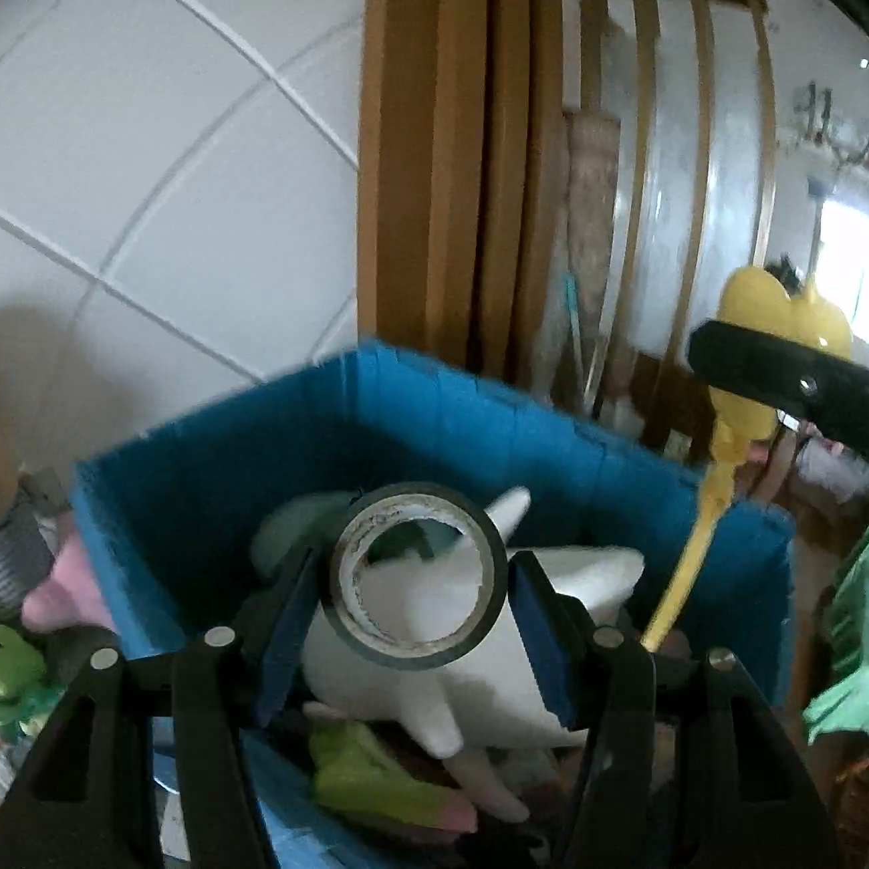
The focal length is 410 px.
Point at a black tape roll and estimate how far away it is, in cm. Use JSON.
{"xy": [386, 508], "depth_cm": 12.2}
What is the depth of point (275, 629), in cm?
8.3
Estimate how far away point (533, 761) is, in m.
0.222
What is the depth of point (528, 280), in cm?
84.8
